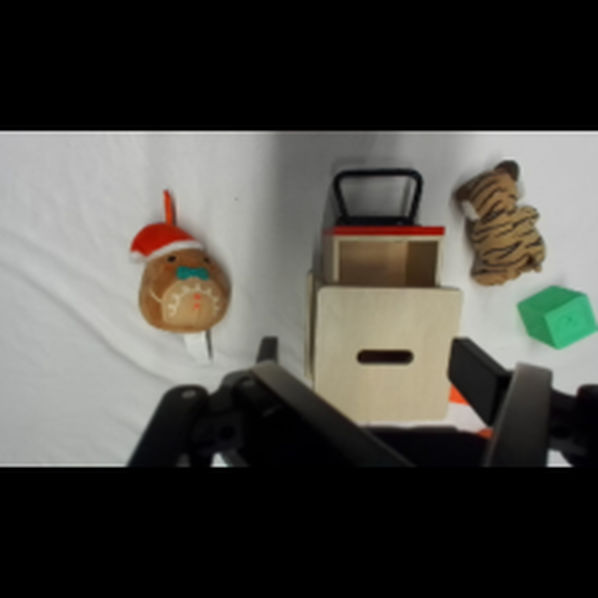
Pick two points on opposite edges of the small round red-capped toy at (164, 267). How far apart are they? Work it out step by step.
True size ≈ 13.4 cm
Edges: (141, 233), (207, 330)
Apparent size = sqrt((207 - 141)^2 + (330 - 233)^2) = 117 px
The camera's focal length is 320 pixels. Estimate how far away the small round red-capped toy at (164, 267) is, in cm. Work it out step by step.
Distance from the camera = focal length * true size / apparent size = 320 * 13.4 / 117 = 36.6 cm
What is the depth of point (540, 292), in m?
0.469
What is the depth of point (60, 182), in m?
0.395
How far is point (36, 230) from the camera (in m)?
0.407
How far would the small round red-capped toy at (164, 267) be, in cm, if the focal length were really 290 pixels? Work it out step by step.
Distance from the camera = focal length * true size / apparent size = 290 * 13.4 / 117 = 33.2 cm
